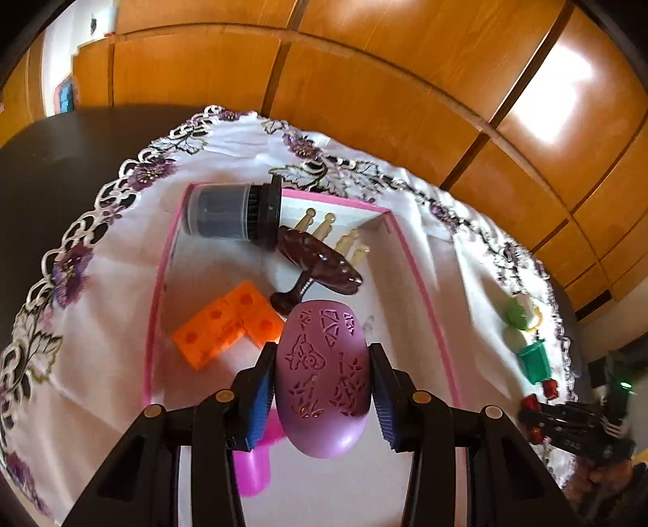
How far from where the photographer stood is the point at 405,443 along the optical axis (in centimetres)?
6.2

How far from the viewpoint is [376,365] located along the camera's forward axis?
96 mm

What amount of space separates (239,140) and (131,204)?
16.3cm

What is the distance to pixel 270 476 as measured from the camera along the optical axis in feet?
0.361

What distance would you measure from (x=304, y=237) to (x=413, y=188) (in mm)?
287

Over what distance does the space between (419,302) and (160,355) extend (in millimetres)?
187

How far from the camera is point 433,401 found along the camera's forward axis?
0.071 meters

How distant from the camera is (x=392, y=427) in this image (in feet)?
0.224

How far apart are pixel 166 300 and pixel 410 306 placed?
7.17 inches

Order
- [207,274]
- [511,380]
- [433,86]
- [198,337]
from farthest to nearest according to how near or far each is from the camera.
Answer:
[433,86] → [511,380] → [207,274] → [198,337]

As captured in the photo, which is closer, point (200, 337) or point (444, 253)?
point (200, 337)

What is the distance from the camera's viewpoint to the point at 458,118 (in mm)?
321

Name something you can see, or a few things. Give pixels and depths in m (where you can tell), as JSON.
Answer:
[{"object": "dark brown stand", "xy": [320, 264], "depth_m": 0.142}, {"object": "embroidered white cloth", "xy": [101, 365]}, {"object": "orange block", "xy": [227, 328], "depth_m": 0.132}, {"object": "pink-rimmed tray", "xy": [429, 316], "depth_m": 0.179}, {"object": "black cap", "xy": [233, 215], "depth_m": 0.153}]

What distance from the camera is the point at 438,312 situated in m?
0.230

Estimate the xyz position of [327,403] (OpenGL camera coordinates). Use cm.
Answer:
(0.2, -4.5, -8.6)

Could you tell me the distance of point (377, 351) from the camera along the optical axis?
4.09 inches

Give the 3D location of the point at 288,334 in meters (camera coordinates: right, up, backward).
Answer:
(-0.014, -0.022, -0.106)

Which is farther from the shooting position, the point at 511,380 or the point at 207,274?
the point at 511,380
